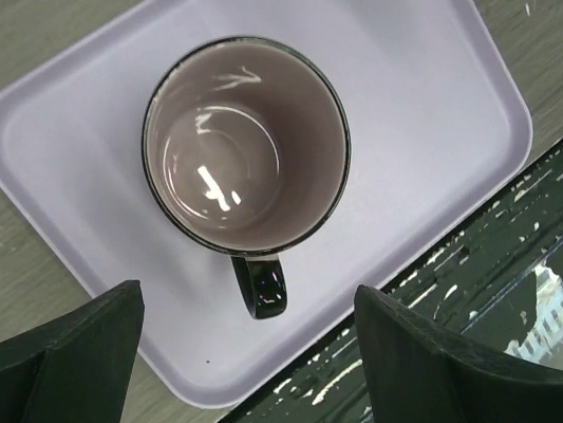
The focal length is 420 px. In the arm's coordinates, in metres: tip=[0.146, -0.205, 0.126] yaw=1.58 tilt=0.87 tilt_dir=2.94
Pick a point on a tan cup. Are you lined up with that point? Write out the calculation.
Tan cup: pixel (245, 146)
Spot straight below the gripper: (206, 264)
Offset right in the picture: about 0.022 m
Offset up in the picture: about 0.072 m
Picture right, in the arm's axes = (cos(yaw), sin(yaw)) = (cos(1.58), sin(1.58)) = (-0.009, 1.000)
Picture up, in the arm's axes = (-sin(yaw), cos(yaw)) = (-1.000, -0.009)
Move = offset right * picture right + offset up * picture up = 0.022 * (-0.009, 1.000) + 0.072 * (-1.000, -0.009) = (-0.072, 0.021) m
Target = tip + move = (0.146, -0.205) + (-0.072, 0.021) = (0.074, -0.184) m
Distance to move = sqrt((-0.072)^2 + 0.021^2) = 0.075 m
Lined up (within 0.02 m)? 0.075 >= 0.02, so no
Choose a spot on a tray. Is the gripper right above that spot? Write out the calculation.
Tray: pixel (435, 108)
Spot straight below the gripper: (206, 264)
Offset right in the picture: about 0.157 m
Offset up in the picture: about 0.107 m
Picture right, in the arm's axes = (cos(yaw), sin(yaw)) = (cos(1.58), sin(1.58)) = (-0.009, 1.000)
Picture up, in the arm's axes = (-sin(yaw), cos(yaw)) = (-1.000, -0.009)
Move = offset right * picture right + offset up * picture up = 0.157 * (-0.009, 1.000) + 0.107 * (-1.000, -0.009) = (-0.108, 0.156) m
Target = tip + move = (0.146, -0.205) + (-0.108, 0.156) = (0.038, -0.049) m
Distance to move = sqrt((-0.108)^2 + 0.156^2) = 0.190 m
Lined up (within 0.02 m)? 0.190 >= 0.02, so no
